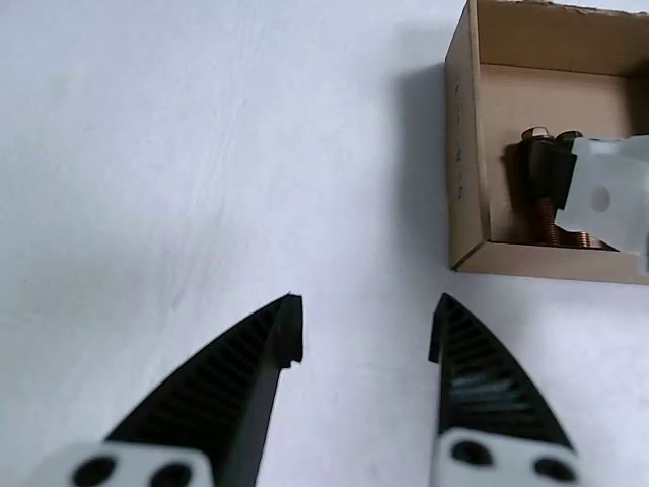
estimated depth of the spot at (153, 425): 9 centimetres
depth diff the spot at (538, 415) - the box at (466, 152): -15 centimetres
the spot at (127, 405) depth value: 22 centimetres
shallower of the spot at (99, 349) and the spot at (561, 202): the spot at (561, 202)
